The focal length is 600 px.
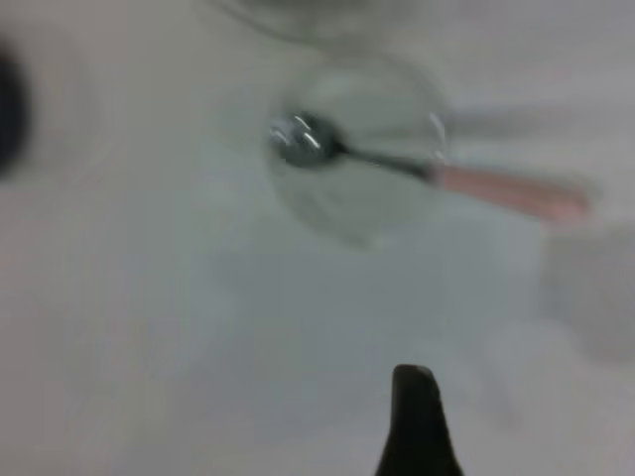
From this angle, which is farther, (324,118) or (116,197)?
(116,197)

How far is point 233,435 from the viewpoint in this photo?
13.73 inches

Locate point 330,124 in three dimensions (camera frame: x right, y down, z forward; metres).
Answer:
(0.009, -0.059, 0.296)

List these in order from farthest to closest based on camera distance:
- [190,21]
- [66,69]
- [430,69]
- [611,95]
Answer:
[66,69]
[190,21]
[430,69]
[611,95]

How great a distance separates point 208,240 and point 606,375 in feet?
0.677

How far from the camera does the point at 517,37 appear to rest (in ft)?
0.848

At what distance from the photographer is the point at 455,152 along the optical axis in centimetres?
27.5

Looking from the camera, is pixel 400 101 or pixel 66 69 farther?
pixel 66 69

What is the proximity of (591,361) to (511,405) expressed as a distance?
41 mm

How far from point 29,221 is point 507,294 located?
0.293 metres

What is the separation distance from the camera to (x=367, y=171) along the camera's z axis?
0.960 feet

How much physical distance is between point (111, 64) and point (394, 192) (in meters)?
0.178

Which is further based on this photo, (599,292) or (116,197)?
(116,197)

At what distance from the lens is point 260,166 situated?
1.034ft

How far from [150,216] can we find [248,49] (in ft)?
0.364

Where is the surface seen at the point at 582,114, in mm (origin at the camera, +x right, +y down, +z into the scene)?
(112, -54, 253)

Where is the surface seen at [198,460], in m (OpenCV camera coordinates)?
(-0.068, 0.130, 0.362)

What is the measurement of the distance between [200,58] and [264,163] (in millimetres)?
65

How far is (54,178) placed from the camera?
0.372 metres

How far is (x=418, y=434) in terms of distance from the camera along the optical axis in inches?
3.76

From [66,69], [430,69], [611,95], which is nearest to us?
[611,95]

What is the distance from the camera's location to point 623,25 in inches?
9.55

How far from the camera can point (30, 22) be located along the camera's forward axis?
358 mm
